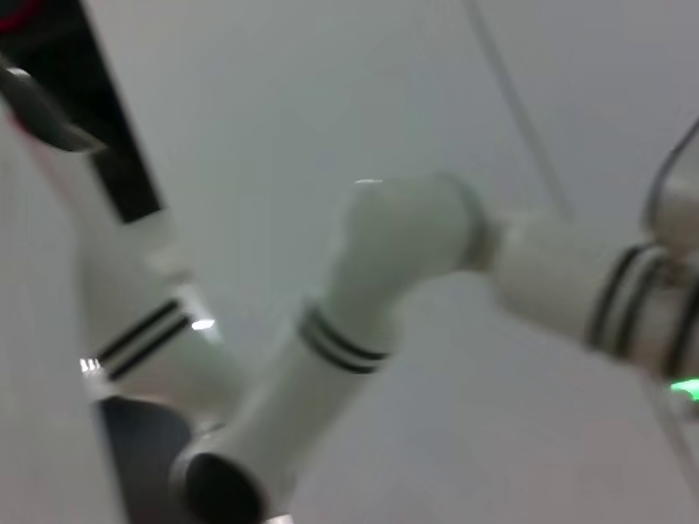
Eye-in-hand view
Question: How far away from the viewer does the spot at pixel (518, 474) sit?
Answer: I'd say 0.848 m.

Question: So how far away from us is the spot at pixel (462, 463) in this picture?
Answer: Close to 0.860 m.

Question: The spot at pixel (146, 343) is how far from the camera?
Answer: 0.547 m.

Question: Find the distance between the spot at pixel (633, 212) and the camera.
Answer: 0.867 m or so.

